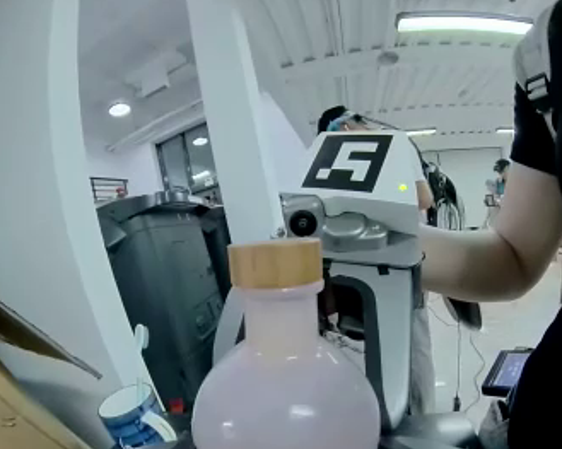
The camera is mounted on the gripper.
From this vantage point, how far off is the point at (209, 185)?
Options: 293.0 cm | 491.8 cm | 104.0 cm | 174.5 cm
491.8 cm
From this vantage point, how far off is the point at (255, 192)?
Options: 40.1 cm | 131.3 cm | 237.8 cm | 72.5 cm
131.3 cm
From this vantage point, how far off is the point at (137, 330)?
Options: 31.6 cm | 296.1 cm | 66.6 cm | 140.4 cm
31.6 cm
